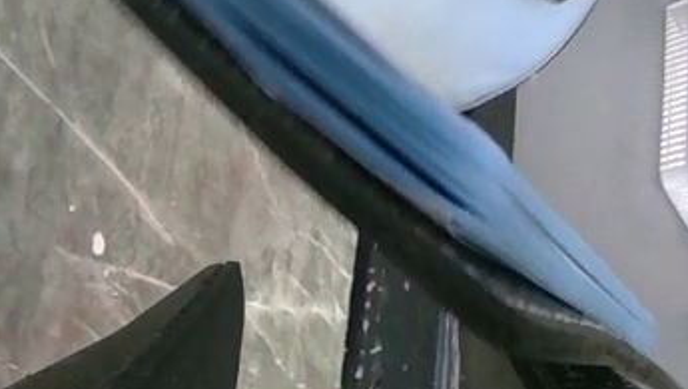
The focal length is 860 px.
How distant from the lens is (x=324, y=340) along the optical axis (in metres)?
0.384

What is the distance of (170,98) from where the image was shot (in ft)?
1.127

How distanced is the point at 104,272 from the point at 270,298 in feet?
0.268

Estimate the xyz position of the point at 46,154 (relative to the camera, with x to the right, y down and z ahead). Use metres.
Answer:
(-0.100, -0.014, 0.295)

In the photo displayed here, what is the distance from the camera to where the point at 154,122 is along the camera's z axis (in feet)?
1.099

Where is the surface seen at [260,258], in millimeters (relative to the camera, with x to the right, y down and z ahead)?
(-34, 27, 363)

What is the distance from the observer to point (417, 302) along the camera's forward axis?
0.443 metres

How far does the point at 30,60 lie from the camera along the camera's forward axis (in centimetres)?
29.8

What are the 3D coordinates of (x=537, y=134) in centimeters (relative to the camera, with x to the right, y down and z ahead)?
(13.6, -4.2, 59.7)

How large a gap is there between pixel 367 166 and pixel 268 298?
10.69 inches

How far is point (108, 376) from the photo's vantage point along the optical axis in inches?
3.72

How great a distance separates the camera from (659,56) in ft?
2.811

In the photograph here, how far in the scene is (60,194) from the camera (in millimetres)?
297

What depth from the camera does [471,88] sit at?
0.485 feet

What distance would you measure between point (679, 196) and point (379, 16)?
727 millimetres
